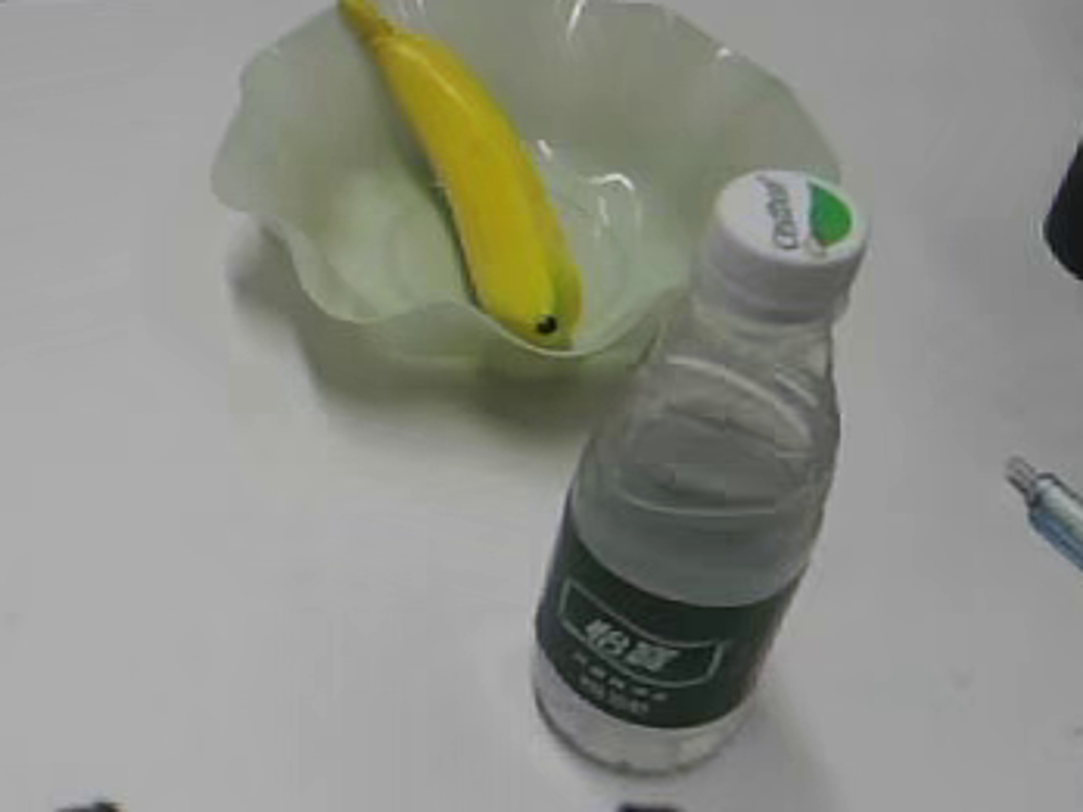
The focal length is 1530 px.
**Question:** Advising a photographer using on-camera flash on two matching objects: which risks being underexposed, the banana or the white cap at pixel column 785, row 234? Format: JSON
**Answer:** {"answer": "the banana"}

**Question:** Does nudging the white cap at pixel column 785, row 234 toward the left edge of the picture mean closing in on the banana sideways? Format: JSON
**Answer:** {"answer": "yes"}

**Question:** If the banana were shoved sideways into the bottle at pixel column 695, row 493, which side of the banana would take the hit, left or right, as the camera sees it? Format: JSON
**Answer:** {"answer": "right"}

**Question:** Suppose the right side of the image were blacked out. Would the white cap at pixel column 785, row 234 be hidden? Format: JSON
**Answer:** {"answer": "yes"}

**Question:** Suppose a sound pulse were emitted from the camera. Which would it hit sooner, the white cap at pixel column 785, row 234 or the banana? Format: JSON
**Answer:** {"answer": "the white cap"}

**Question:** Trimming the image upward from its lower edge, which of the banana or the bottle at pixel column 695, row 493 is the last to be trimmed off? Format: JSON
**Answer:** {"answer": "the banana"}

